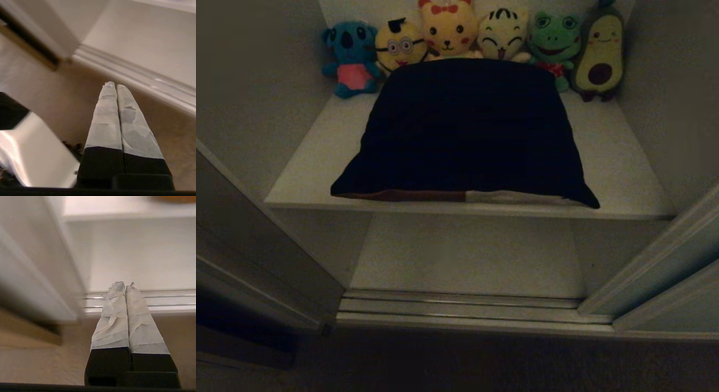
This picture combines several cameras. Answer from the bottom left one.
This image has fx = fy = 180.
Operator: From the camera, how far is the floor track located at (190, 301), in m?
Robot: 0.769 m or so.
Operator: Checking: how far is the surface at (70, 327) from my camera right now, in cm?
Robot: Estimated at 79.6 cm.
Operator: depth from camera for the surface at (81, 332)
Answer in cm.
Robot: 78.5 cm or so.
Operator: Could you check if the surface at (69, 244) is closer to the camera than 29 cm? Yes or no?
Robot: no
